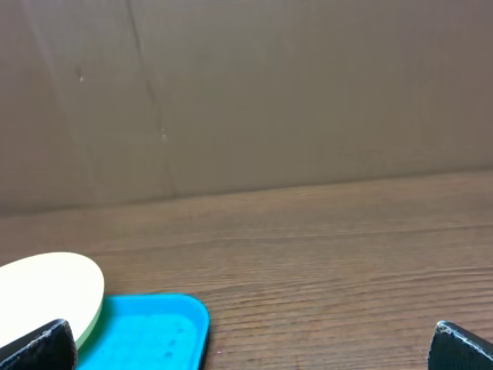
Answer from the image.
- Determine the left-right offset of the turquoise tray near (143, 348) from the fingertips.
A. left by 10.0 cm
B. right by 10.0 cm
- A.
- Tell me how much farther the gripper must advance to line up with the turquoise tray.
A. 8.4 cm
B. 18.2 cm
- B.
